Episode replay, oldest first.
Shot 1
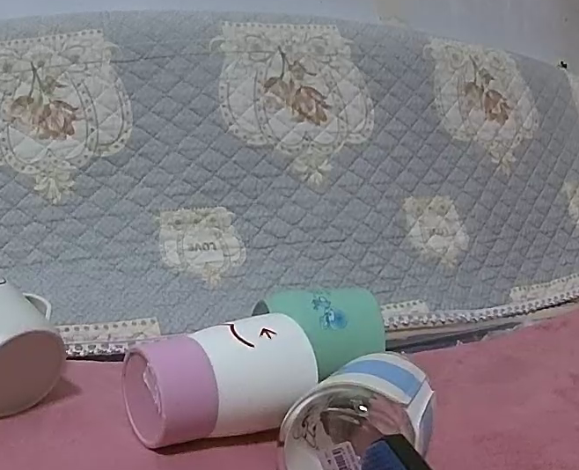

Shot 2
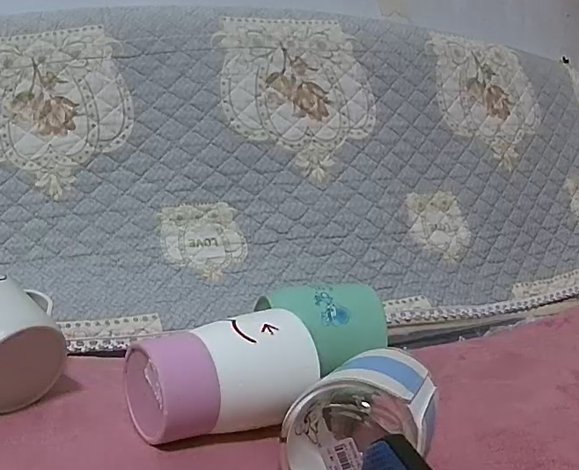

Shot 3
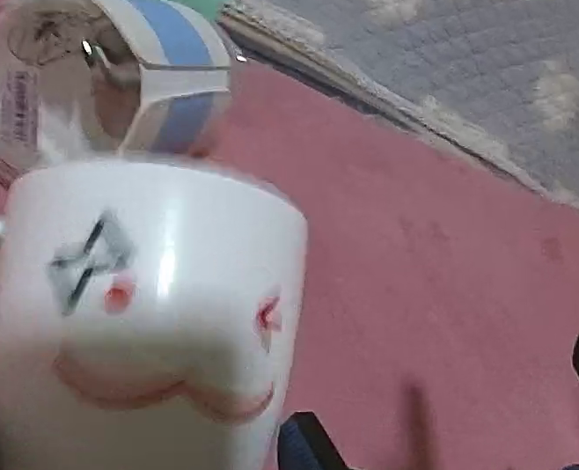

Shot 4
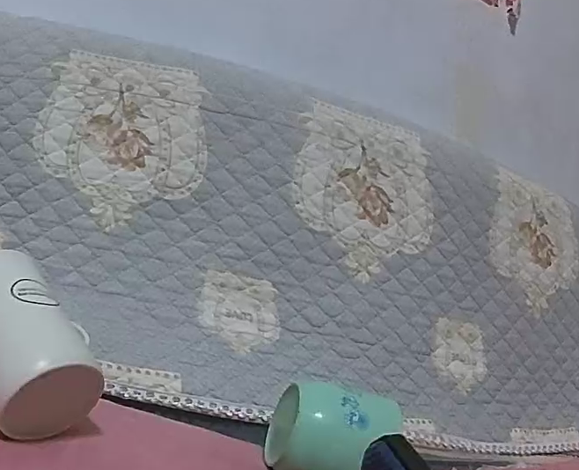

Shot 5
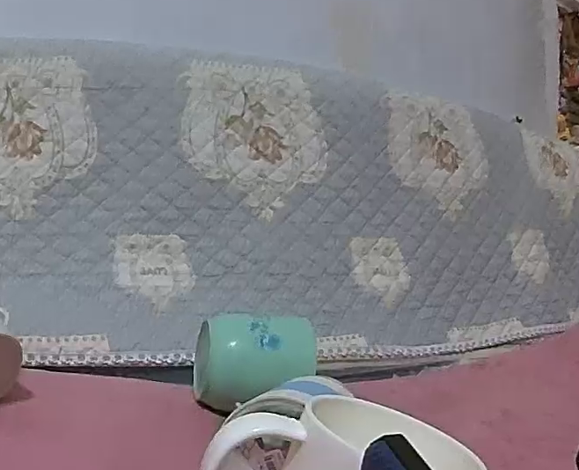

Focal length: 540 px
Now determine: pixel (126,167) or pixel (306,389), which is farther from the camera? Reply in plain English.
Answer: Pixel (126,167) is further.
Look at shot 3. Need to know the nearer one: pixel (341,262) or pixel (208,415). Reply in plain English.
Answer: I'd say pixel (208,415).
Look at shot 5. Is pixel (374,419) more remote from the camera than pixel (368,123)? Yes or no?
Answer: No
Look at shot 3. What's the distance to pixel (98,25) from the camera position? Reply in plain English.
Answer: It's roughly 15.9 centimeters from the lens.
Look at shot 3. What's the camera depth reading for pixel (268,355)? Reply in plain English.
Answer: 10.7 centimeters, roughly.
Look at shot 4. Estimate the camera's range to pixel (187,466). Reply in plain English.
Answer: Roughly 34.7 centimeters from the viewpoint.
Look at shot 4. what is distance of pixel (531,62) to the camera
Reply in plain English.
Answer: 81.9 centimeters from the camera.
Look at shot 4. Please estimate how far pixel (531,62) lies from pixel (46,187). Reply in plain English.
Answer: Straight line: 77.3 centimeters.
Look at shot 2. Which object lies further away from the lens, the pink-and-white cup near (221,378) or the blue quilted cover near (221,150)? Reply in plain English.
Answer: The blue quilted cover.
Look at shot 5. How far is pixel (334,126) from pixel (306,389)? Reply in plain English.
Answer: Best guess: 45.2 centimeters.
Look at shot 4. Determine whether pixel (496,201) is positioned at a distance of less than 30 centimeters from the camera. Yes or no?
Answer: No
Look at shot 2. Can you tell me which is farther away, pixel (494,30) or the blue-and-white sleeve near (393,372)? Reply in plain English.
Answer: pixel (494,30)
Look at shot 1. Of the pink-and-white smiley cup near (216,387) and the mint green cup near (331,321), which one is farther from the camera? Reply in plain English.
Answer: The mint green cup is farther.
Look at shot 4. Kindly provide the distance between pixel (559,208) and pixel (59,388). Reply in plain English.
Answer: ~74.2 centimeters
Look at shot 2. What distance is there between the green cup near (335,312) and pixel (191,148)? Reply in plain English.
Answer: Roughly 27.4 centimeters in a straight line.
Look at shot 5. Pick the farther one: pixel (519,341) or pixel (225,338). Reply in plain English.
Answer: It's pixel (519,341).
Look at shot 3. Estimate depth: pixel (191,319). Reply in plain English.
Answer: Somewhere near 9.6 centimeters.
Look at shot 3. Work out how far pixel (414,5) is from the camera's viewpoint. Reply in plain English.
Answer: I'd estimate 51.8 centimeters.
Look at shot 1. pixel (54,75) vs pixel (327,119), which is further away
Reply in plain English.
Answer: Pixel (327,119), I'd say.
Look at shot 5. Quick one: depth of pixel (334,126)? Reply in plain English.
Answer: Maybe 71.0 centimeters.
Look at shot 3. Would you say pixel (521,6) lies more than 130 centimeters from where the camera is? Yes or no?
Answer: No
